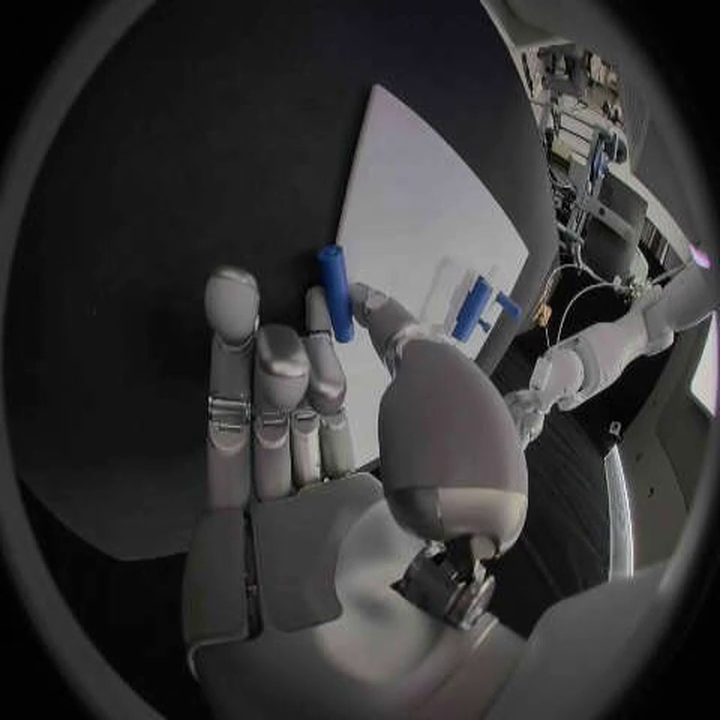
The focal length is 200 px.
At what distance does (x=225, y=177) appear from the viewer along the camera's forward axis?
65 millimetres

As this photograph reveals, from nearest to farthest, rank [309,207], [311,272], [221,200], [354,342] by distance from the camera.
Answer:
[221,200]
[309,207]
[311,272]
[354,342]

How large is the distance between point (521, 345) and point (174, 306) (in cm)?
337.2

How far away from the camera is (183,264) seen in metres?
0.074

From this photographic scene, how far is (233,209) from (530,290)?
658 millimetres

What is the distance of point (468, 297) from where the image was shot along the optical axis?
7.30 inches

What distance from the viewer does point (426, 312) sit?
7.66 inches

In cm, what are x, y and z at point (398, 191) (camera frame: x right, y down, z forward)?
(2.8, -8.4, 10.8)

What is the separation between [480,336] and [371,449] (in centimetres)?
25.8

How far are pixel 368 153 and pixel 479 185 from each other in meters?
0.122

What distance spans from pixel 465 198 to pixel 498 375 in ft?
7.021

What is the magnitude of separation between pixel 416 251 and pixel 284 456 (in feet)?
0.470

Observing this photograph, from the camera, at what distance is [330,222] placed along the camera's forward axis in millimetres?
105

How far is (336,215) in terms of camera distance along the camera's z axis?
104 mm

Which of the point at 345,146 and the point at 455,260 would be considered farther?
the point at 455,260

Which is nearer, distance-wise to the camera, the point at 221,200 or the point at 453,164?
the point at 221,200

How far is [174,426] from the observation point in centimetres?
11.5

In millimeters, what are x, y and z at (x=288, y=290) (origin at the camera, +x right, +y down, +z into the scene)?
(-39, -33, 115)

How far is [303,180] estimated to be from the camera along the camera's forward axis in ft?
0.276

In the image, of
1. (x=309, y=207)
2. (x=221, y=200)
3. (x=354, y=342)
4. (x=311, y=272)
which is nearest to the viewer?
(x=221, y=200)

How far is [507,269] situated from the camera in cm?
25.1

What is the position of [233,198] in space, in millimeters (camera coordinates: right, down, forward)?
(-55, -59, 72)
